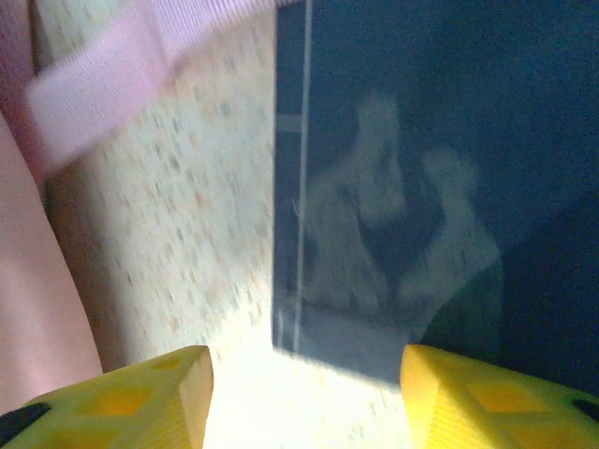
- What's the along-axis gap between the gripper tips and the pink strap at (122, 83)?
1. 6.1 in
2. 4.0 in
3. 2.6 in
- 3
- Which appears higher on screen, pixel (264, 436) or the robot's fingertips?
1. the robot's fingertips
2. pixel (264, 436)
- 1
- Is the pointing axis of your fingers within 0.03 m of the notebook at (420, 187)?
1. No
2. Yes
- 1
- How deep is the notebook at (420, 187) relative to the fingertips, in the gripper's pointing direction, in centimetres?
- 1.1 cm
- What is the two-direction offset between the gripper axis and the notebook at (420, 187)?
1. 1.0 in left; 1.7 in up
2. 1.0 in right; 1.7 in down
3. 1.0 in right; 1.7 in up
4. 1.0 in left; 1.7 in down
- 3
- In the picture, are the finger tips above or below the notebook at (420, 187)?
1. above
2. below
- 2
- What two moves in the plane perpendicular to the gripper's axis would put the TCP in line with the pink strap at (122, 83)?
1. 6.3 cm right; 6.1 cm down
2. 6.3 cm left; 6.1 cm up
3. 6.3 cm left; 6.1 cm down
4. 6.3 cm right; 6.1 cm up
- 2
